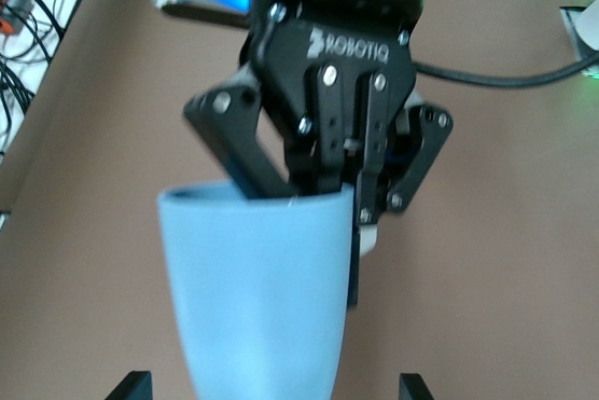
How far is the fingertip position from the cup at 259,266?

4.7 centimetres

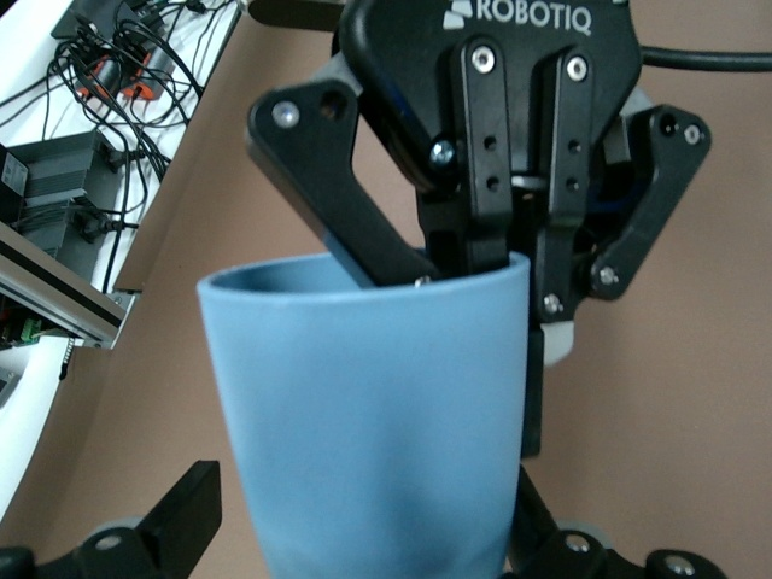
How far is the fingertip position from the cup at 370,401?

8.1 centimetres

